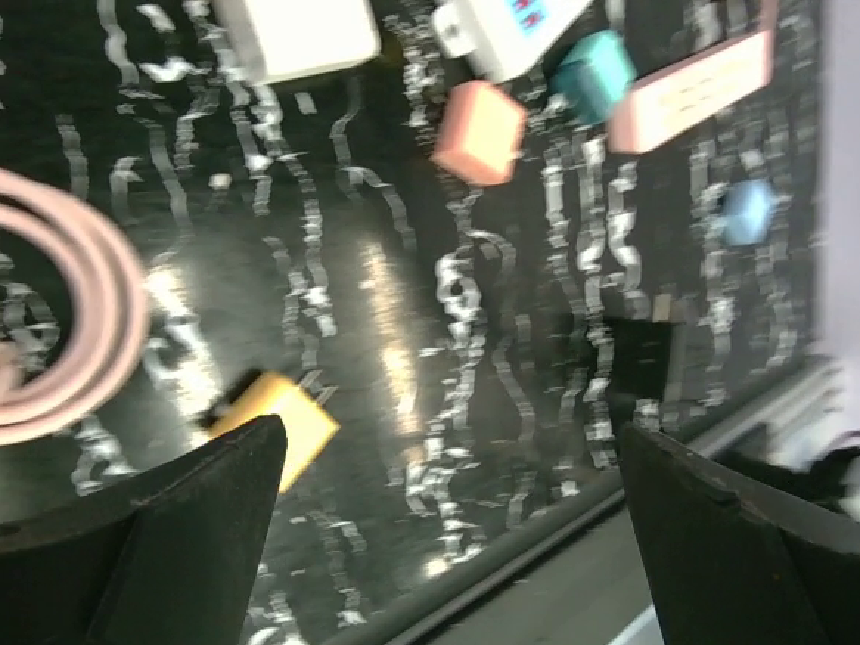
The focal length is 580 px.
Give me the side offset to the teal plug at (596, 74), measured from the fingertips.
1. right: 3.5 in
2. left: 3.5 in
1
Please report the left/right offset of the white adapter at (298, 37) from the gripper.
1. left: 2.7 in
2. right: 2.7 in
1
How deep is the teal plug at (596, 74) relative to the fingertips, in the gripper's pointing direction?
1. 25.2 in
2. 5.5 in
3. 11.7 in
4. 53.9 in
3
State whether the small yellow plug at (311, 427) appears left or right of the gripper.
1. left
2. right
1
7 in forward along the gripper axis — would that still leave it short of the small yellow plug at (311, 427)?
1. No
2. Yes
1
